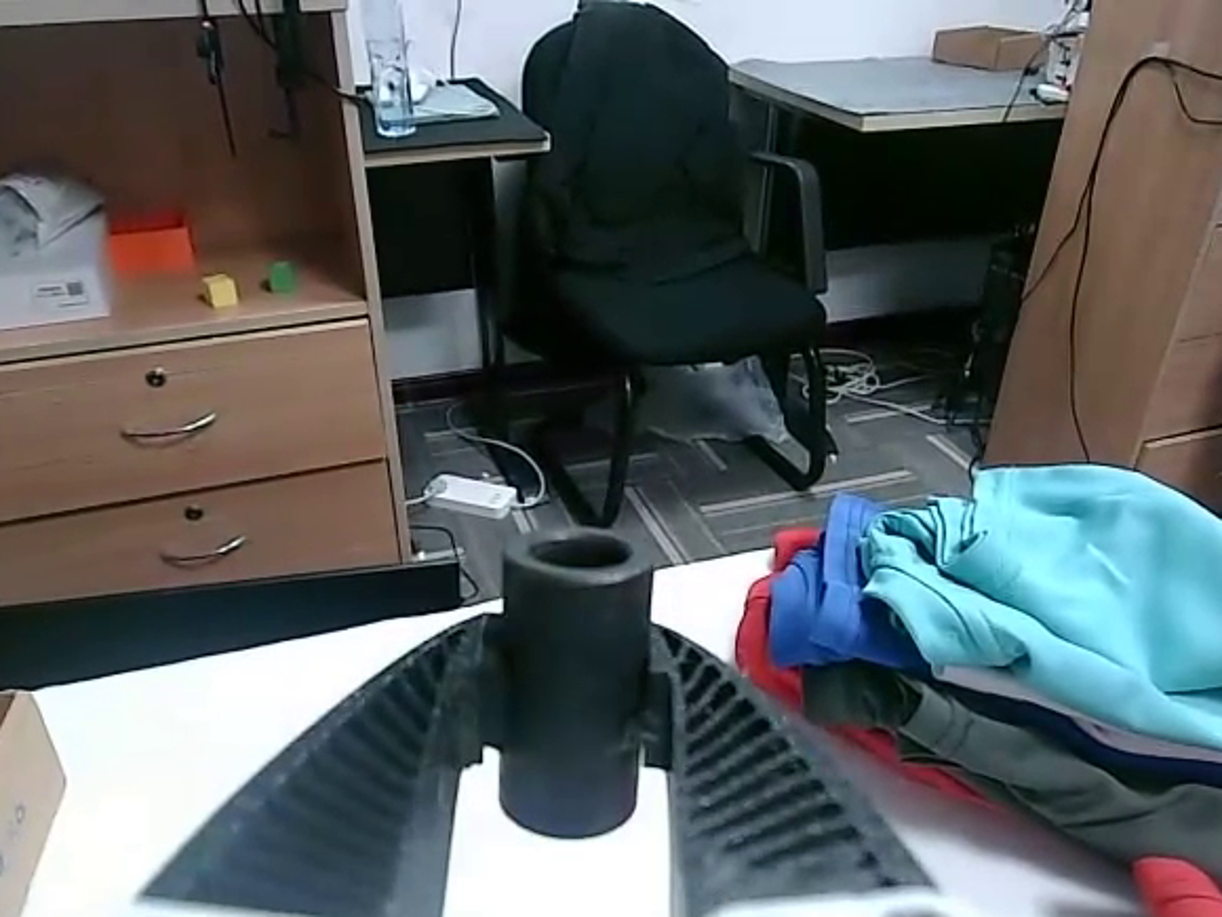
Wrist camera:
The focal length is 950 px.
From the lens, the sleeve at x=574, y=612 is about 12 centimetres away.
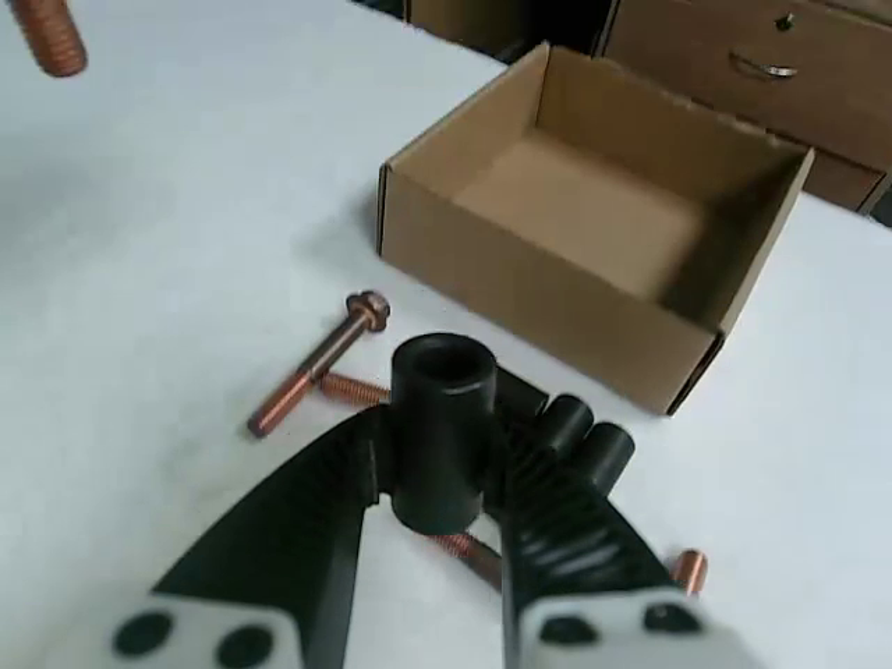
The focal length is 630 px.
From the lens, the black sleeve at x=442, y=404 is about 11 centimetres away.
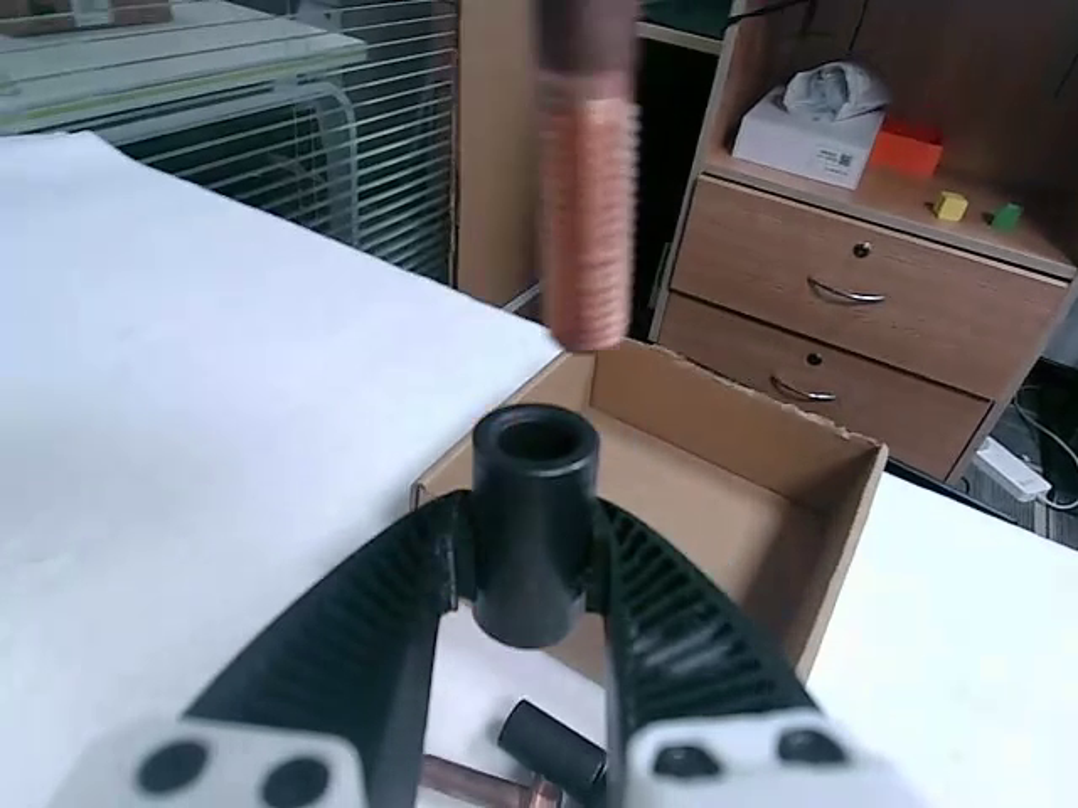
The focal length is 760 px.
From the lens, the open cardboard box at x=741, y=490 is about 38 centimetres away.
